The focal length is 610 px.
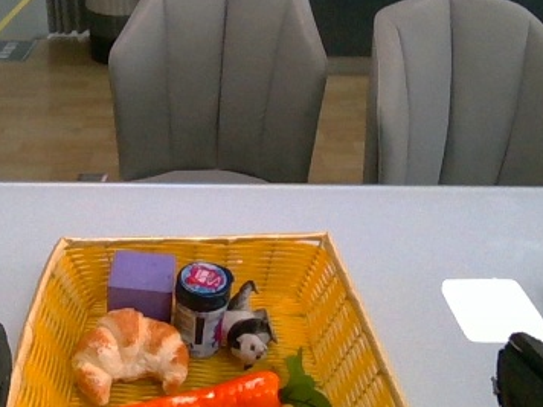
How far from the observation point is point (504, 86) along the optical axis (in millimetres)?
1235

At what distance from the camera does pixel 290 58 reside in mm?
1195

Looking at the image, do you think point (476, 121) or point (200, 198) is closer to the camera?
point (200, 198)

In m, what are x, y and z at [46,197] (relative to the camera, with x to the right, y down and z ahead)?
(-0.305, -0.008, 0.794)

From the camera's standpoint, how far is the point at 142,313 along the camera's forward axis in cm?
53.0

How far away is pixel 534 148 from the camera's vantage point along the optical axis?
4.160 feet

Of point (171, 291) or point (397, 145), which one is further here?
point (397, 145)

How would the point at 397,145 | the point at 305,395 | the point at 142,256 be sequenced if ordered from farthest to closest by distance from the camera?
1. the point at 397,145
2. the point at 142,256
3. the point at 305,395

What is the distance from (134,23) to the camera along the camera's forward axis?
1.170m

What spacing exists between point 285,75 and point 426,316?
2.276 ft

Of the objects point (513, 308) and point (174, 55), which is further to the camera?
point (174, 55)

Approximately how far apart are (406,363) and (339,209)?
0.943 feet

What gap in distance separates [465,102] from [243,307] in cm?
83.8

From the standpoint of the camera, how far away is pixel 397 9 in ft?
3.822

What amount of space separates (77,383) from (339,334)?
22.9cm

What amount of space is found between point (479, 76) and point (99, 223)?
2.681 feet

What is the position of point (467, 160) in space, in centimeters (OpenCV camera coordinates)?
(39.1, -8.5, 129.0)

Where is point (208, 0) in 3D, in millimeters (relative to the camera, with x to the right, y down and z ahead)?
(-127, -402, 1208)

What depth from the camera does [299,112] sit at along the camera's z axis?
1.228 meters

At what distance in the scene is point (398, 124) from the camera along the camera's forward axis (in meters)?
1.135

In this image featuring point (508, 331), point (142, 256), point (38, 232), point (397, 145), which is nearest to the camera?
point (142, 256)

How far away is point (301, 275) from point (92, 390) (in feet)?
0.817

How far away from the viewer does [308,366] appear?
1.791ft
